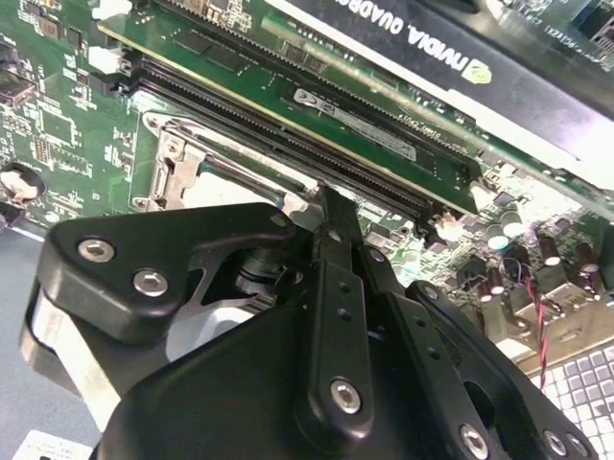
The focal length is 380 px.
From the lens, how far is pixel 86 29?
0.481ft

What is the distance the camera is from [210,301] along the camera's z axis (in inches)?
4.07

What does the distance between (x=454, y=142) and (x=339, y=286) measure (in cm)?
8.9

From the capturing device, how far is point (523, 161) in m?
0.072

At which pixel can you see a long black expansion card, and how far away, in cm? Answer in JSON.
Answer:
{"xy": [460, 57], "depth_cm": 6.3}

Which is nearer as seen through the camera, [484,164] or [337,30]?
[337,30]

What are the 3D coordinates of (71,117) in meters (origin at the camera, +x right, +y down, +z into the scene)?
(-0.111, -0.052, 0.178)

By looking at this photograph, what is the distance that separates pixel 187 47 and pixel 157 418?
0.359 ft

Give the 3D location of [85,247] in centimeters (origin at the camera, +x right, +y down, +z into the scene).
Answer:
(-4.2, 0.4, 7.2)

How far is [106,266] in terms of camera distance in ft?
0.231

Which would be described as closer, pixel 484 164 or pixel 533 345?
pixel 484 164

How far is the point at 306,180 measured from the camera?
173mm

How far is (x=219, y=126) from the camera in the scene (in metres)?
0.161

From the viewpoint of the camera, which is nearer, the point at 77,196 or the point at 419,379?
the point at 419,379

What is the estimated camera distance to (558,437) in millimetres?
80

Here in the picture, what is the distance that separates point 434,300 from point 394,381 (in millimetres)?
42

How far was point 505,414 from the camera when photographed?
8.9 cm

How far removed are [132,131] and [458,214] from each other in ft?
0.490
